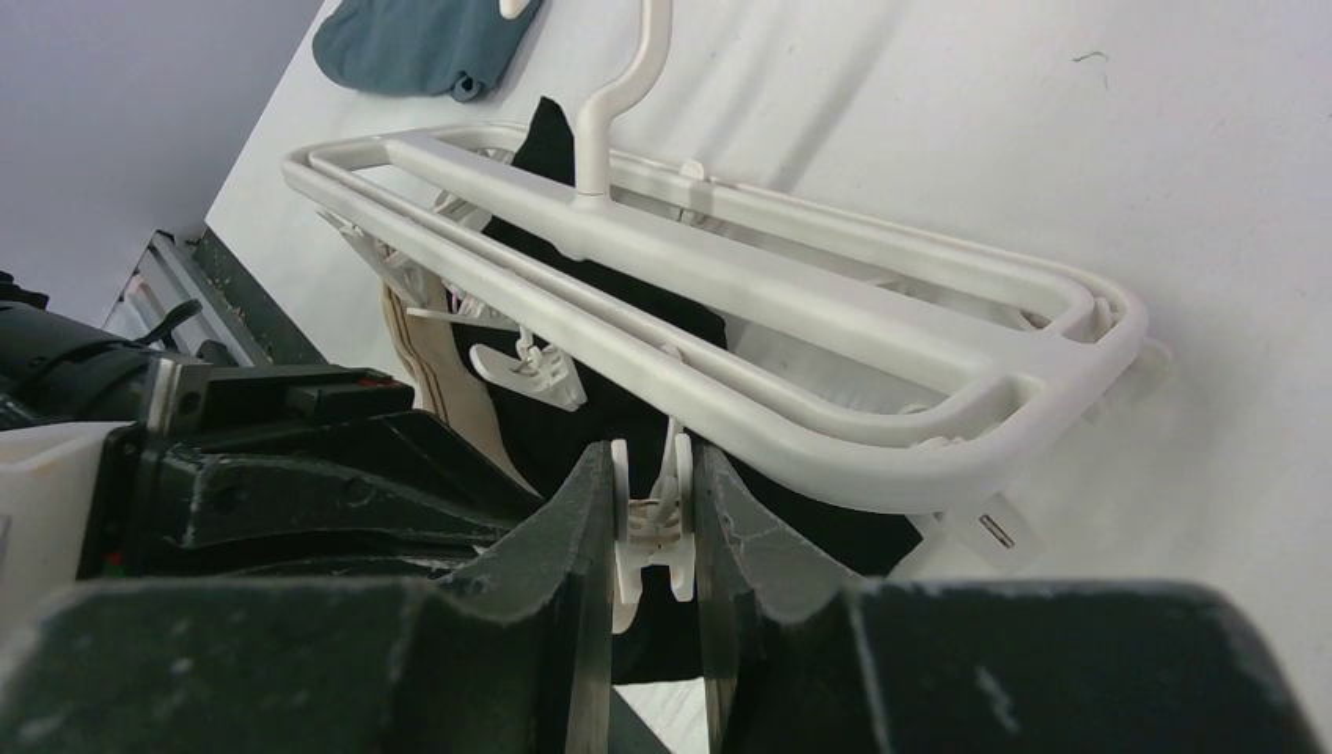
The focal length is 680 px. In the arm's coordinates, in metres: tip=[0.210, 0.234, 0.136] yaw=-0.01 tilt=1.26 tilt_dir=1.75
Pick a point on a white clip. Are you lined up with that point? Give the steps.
White clip: pixel (539, 376)
Going straight down, the gripper lands at: (830, 516)
Gap right in the picture ≈ -0.085 m
Gap up in the picture ≈ 0.049 m
Picture right, in the arm's axes = (cos(yaw), sin(yaw)) = (cos(-0.01), sin(-0.01)) = (1.000, -0.010)
Picture up, in the arm's axes = (-sin(yaw), cos(yaw)) = (0.010, 1.000)
Move = gap right × picture right + gap up × picture up = -0.085 × (1.000, -0.010) + 0.049 × (0.010, 1.000) = (-0.085, 0.050) m
Target = tip + move = (0.210, 0.234) + (-0.085, 0.050) = (0.125, 0.284) m
Length of the move = √((-0.085)² + 0.050²) = 0.099 m
Lined up (within 0.02 m)? 0.099 ≥ 0.02, so no
